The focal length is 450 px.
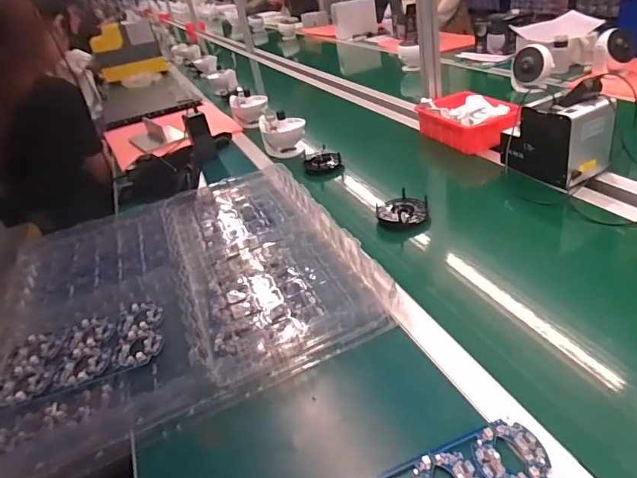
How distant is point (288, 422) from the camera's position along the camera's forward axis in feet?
1.776

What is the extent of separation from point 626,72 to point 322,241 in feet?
3.884

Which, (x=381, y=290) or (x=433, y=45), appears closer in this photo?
(x=381, y=290)

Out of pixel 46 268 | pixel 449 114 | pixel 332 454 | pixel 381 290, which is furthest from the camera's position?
pixel 449 114

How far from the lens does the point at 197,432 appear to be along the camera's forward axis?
551 millimetres

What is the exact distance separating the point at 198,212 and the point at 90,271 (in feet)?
0.758

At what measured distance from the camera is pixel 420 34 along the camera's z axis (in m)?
1.176

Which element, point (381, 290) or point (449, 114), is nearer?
point (381, 290)

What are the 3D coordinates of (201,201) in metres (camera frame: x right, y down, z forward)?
(-0.256, -0.084, 1.035)

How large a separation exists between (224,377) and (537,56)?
1317mm

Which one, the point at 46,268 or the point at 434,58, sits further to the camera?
the point at 434,58

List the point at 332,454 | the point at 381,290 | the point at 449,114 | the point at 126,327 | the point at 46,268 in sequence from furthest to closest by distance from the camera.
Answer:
the point at 449,114 → the point at 46,268 → the point at 126,327 → the point at 381,290 → the point at 332,454

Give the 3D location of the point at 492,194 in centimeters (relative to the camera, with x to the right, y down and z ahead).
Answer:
(38.0, -9.7, 94.5)

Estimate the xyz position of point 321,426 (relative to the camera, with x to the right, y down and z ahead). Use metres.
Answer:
(0.005, 0.217, 0.533)

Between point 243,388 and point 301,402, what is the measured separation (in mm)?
74

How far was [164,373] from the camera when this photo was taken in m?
0.588

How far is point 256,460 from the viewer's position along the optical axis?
526 mm

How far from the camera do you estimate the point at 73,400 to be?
2.000ft

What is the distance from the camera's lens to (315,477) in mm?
503

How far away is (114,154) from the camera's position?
1627 mm

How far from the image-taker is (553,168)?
825mm

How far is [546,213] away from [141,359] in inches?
29.92

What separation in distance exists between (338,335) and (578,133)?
574 millimetres
